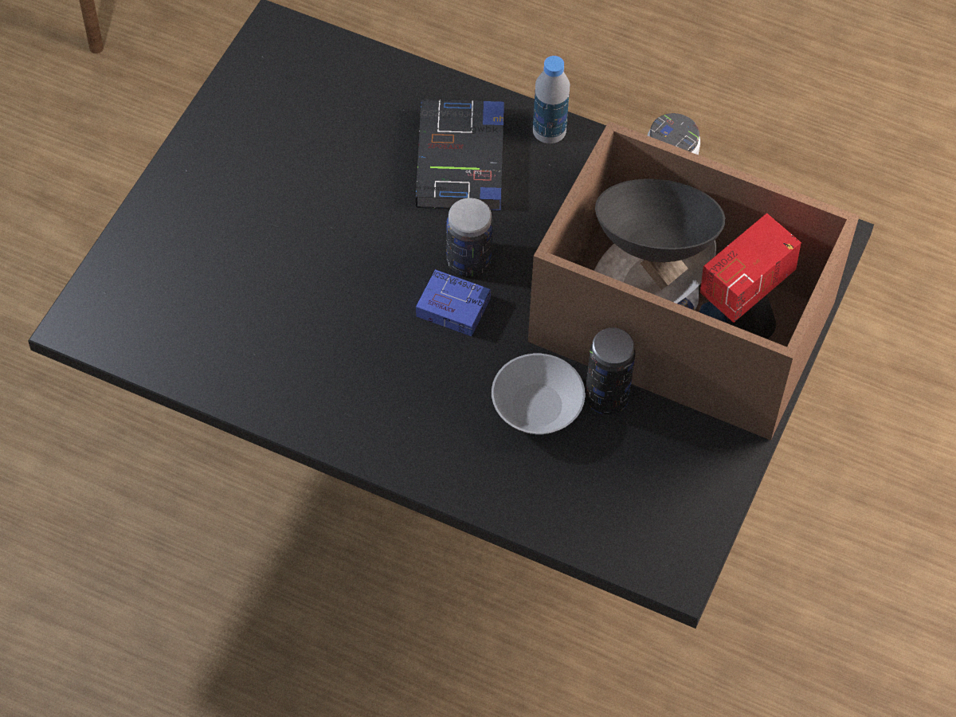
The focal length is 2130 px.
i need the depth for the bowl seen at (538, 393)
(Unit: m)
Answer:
3.06 meters.
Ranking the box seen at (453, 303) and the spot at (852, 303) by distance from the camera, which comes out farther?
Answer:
The spot at (852, 303).
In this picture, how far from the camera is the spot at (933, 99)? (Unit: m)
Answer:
4.23 meters.
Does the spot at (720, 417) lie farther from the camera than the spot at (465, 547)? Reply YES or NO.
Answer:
NO.
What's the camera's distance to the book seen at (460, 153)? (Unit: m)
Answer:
3.25 meters.
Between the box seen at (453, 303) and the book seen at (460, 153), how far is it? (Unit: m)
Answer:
0.27 meters.
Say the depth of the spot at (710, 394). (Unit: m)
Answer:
3.00 meters.
